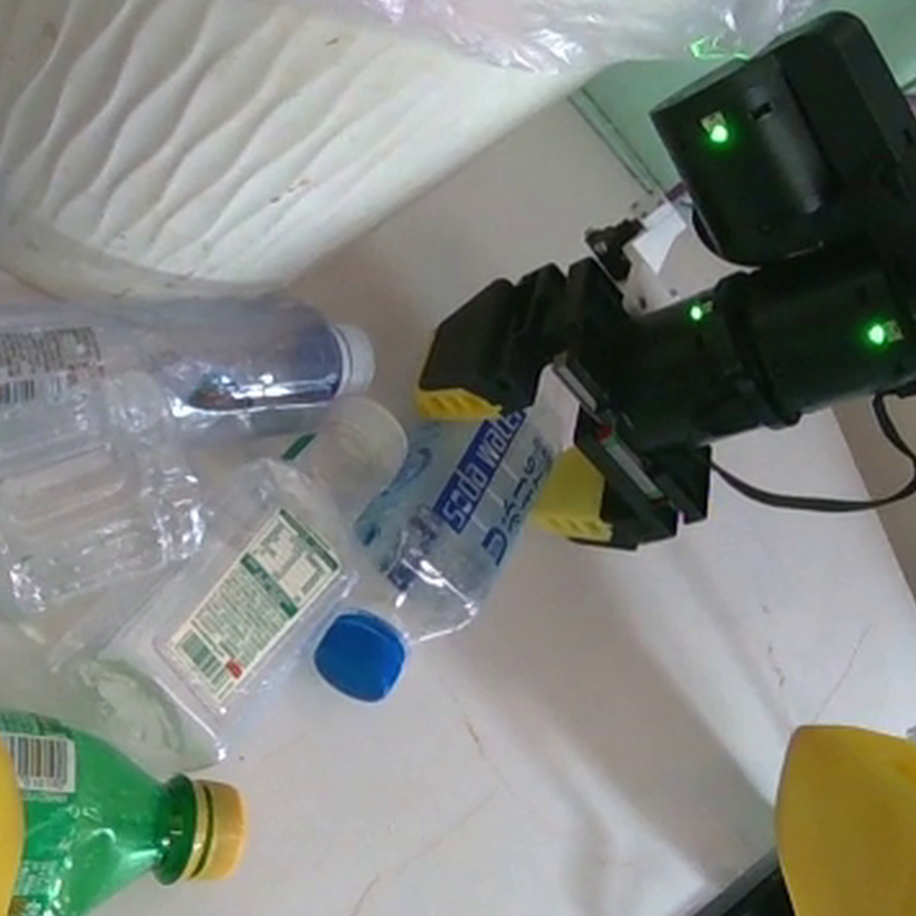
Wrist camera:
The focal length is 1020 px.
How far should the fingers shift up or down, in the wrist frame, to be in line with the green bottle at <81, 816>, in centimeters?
15.0 centimetres down.
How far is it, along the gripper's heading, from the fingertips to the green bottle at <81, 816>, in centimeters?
Approximately 13.1 centimetres.
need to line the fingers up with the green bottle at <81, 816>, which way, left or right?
Left.
